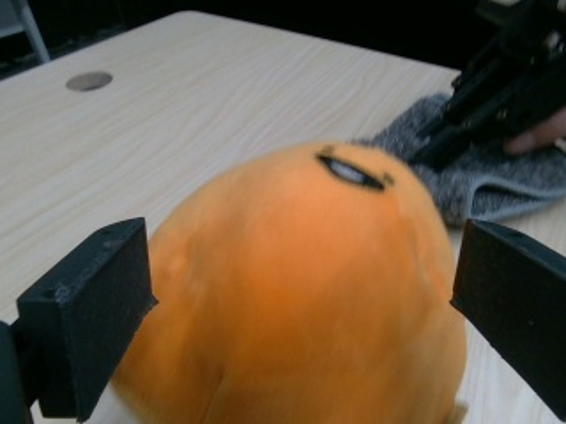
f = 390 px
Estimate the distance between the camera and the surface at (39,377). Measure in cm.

6.0

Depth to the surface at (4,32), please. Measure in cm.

165.8

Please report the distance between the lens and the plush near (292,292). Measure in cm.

10.5

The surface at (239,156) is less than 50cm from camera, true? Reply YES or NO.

YES

